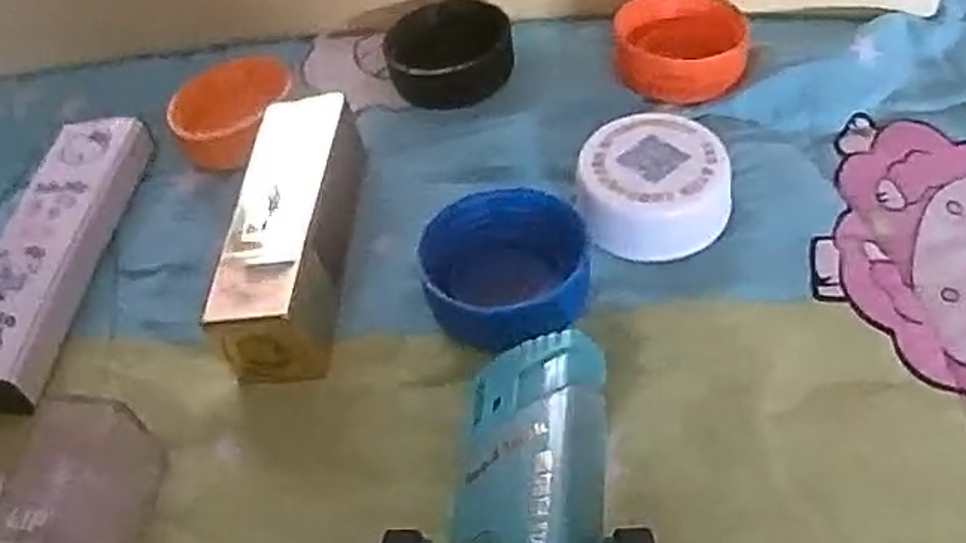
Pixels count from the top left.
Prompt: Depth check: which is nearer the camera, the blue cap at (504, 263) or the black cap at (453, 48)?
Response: blue cap

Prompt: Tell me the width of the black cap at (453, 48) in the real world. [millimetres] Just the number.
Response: 30

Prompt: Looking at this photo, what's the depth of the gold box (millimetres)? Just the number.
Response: 154

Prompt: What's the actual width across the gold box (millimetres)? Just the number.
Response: 23

